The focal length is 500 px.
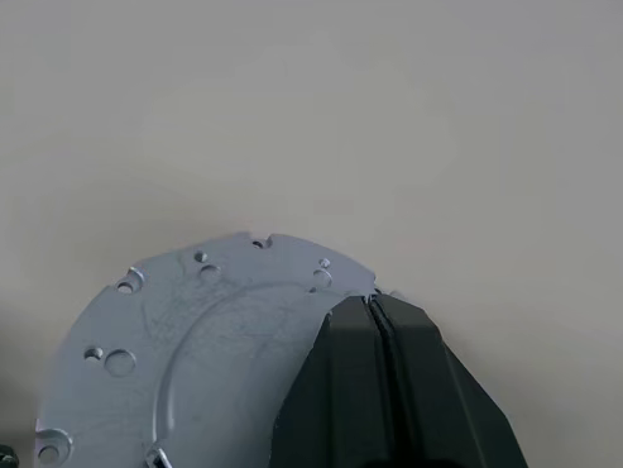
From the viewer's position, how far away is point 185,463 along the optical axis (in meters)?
0.077

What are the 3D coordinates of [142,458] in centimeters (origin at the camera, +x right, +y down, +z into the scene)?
(-2.6, 3.5, 7.6)

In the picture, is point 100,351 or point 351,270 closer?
point 100,351

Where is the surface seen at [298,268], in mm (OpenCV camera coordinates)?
(-3, 8, 112)

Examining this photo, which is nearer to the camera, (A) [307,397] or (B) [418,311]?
(A) [307,397]

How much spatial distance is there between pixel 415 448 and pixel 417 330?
0.070 ft

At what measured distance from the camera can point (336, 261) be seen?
0.119m

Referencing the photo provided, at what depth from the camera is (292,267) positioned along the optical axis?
11.2 cm

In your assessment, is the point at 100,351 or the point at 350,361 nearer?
the point at 350,361

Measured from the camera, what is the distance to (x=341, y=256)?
122 millimetres

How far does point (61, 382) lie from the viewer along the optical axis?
8.3 cm

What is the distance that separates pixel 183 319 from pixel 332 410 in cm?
4.4

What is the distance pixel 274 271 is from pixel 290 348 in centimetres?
2.0

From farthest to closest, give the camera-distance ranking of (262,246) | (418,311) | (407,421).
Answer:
(262,246)
(418,311)
(407,421)

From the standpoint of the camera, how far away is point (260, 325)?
0.321 feet

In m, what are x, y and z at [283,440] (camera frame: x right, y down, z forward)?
(-0.003, 0.025, 0.060)

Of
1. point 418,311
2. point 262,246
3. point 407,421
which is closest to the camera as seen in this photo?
point 407,421

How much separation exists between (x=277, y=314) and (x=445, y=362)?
42 mm

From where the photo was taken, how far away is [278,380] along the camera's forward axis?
0.091m

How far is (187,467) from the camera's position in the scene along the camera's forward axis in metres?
0.076

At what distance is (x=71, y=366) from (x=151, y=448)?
2.1cm

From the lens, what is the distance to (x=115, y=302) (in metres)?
0.095

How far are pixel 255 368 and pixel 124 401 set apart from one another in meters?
0.023
